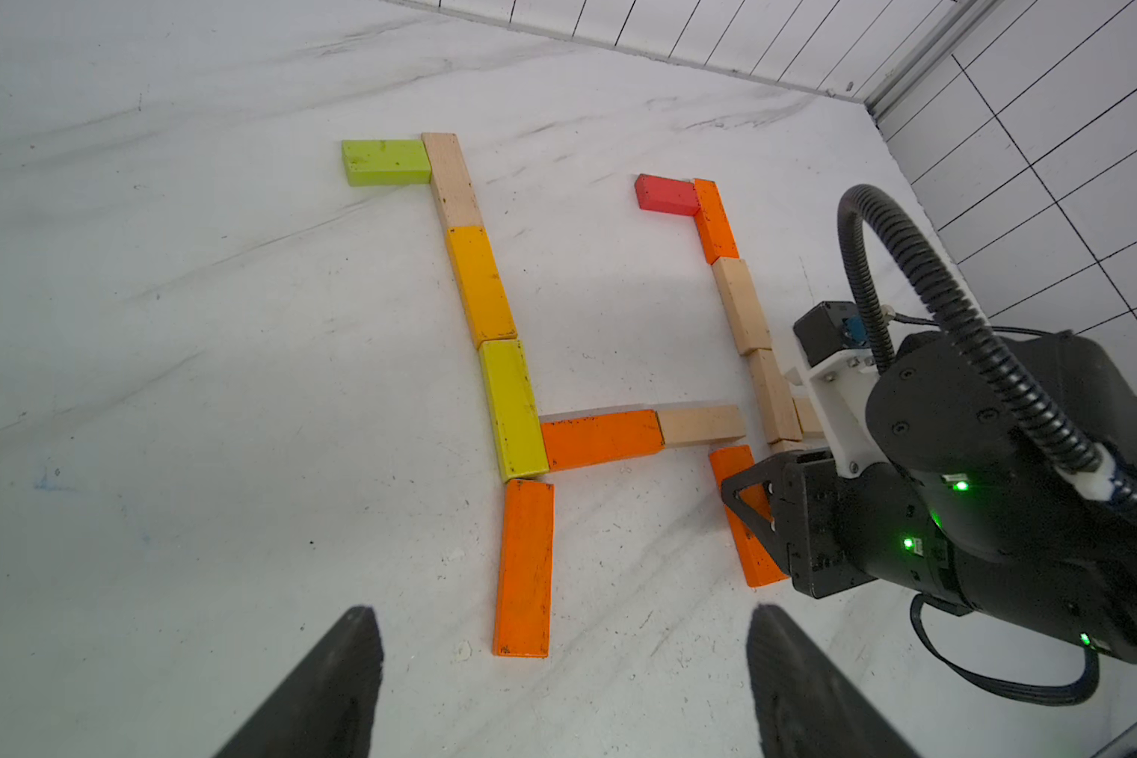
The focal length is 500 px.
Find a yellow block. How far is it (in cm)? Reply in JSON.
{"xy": [501, 354], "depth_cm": 34.2}
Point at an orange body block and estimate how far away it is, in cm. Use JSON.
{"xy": [711, 220], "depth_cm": 48.2}
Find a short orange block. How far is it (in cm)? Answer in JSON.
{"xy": [621, 436], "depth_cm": 34.9}
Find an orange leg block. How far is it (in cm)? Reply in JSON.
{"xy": [761, 578], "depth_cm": 34.4}
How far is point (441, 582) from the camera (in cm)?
28.4
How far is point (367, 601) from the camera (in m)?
0.268
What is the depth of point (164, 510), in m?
0.254
